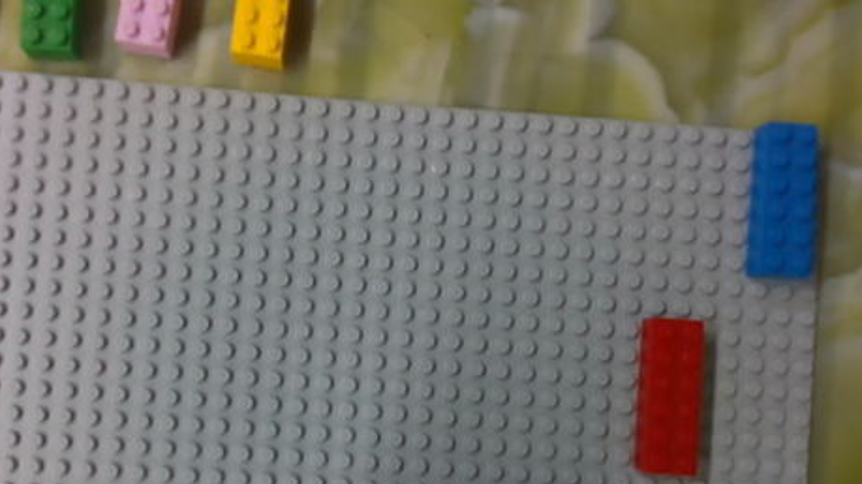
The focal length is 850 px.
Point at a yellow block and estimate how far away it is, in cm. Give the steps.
Pixel: (269, 36)
Opposite edges: (234, 30), (286, 35)
Size in the image = √((286 − 234)² + (35 − 30)²) = 52 px
Real size ≈ 1.6 cm
Distance = focal length × real size / size in the image = 850 × 1.6 / 52 = 26.2 cm
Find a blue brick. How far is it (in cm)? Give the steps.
Pixel: (782, 235)
Opposite edges: (779, 276), (789, 125)
Size in the image = √((789 − 779)² + (276 − 125)²) = 151 px
Real size ≈ 4.7 cm
Distance = focal length × real size / size in the image = 850 × 4.7 / 151 = 26.5 cm
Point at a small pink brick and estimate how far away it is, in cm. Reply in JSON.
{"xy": [153, 36], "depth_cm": 25.9}
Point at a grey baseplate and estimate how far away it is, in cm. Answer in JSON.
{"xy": [177, 325], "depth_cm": 26.4}
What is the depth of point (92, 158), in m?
0.266
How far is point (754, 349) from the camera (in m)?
0.266
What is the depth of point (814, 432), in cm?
26.7
